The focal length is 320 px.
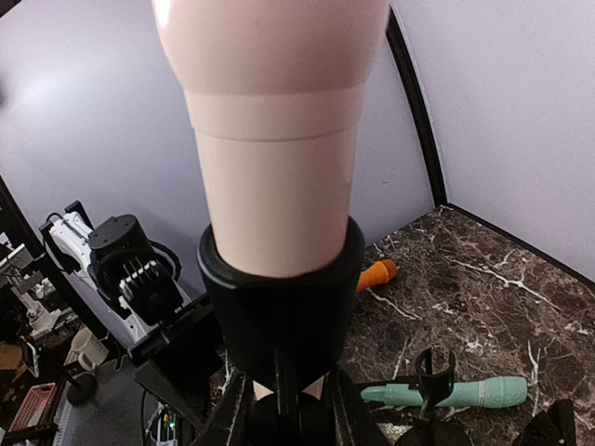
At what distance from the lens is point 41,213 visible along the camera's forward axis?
0.606 metres

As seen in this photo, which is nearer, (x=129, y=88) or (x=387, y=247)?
(x=129, y=88)

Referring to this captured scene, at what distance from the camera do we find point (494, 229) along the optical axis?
62.7 centimetres

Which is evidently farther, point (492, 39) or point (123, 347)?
point (123, 347)

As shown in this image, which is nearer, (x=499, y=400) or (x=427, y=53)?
(x=499, y=400)

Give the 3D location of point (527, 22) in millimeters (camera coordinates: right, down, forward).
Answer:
(367, -309, 325)

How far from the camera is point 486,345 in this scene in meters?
0.415

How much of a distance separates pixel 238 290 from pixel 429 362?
0.278m

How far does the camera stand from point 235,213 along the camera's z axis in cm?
7.3

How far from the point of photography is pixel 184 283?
2.494 ft

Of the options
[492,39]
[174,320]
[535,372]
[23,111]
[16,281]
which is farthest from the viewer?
[16,281]

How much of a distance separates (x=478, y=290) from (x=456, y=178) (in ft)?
1.127

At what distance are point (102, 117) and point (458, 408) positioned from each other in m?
0.838

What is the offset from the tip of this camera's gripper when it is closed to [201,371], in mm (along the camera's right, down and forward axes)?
(-80, 82, 168)

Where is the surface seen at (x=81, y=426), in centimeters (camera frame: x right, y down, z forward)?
(-51.2, 50.1, 55.8)

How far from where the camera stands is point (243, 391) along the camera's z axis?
0.267 feet

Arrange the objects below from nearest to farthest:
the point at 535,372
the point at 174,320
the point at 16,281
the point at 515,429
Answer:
1. the point at 174,320
2. the point at 515,429
3. the point at 535,372
4. the point at 16,281

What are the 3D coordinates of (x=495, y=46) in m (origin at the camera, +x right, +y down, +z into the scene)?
(0.360, -0.309, 0.416)

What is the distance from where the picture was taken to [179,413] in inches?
8.00

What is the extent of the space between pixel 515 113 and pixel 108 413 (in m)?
1.071

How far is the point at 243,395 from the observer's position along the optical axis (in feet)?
0.263

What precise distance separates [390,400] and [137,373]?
1.080ft

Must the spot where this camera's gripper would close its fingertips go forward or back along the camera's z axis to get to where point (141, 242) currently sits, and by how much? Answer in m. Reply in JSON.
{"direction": "forward", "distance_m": 0.183}

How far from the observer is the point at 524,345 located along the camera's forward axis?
377 mm

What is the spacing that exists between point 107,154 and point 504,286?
33.44 inches

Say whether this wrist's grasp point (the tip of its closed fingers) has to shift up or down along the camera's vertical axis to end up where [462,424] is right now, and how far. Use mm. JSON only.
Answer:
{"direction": "down", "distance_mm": 221}

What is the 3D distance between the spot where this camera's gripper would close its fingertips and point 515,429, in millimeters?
414
